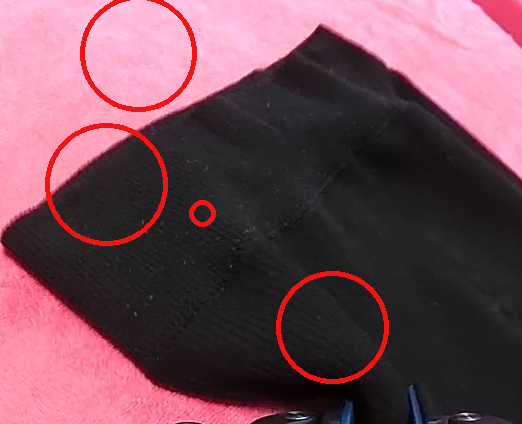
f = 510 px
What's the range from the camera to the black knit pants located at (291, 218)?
181 mm
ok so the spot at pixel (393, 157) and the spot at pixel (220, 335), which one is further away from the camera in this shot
The spot at pixel (393, 157)
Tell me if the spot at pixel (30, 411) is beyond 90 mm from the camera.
Yes
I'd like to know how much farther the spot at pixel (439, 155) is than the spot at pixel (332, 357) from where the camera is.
109 mm
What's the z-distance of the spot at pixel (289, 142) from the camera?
217 mm
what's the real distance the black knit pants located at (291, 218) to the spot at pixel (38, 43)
144 mm
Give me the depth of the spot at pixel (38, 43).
208 mm
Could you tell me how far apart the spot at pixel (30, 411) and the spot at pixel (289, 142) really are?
148 mm
